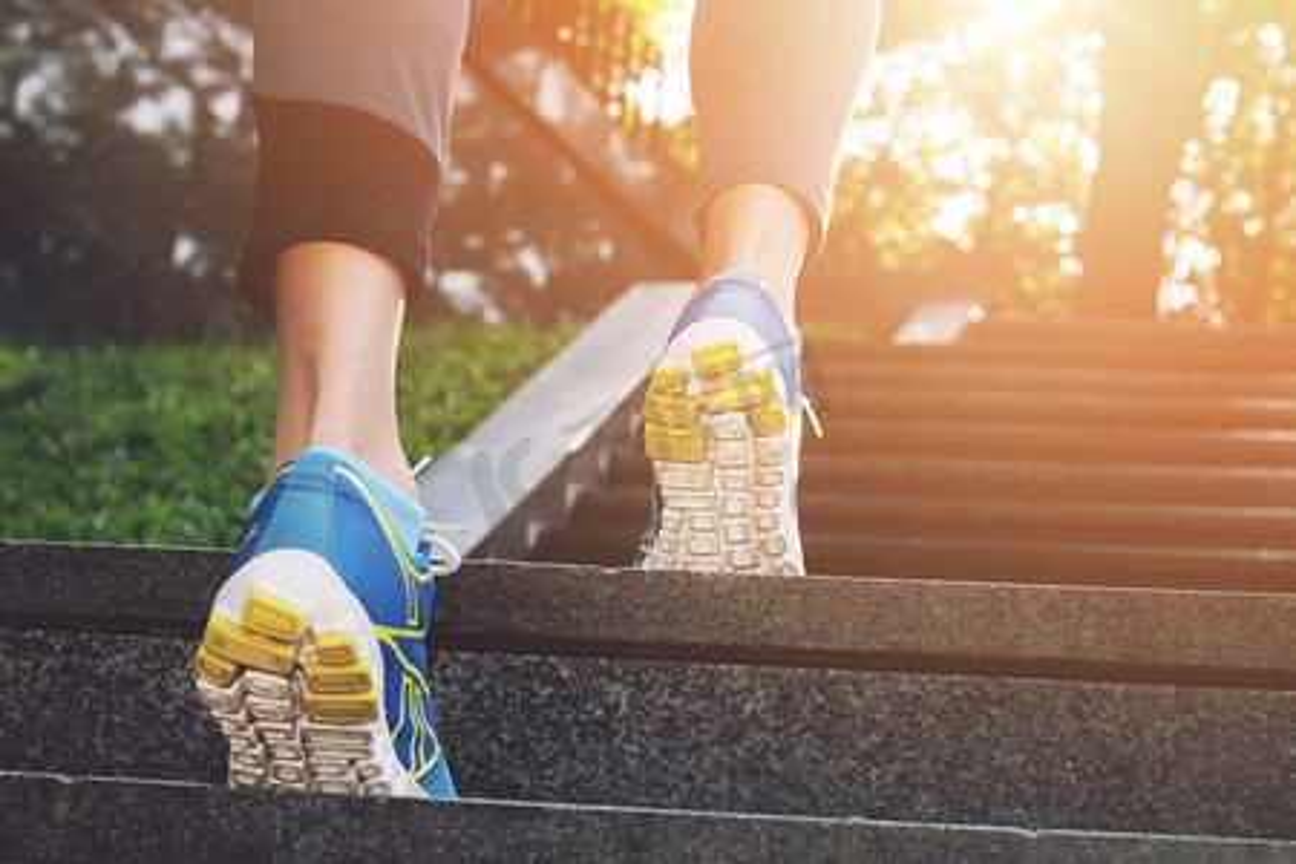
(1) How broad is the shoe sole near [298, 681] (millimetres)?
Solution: 82 millimetres
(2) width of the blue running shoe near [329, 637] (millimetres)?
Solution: 103 millimetres
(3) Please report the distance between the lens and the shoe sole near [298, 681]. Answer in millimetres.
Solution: 991 millimetres
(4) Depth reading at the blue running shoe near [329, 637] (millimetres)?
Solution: 985 millimetres
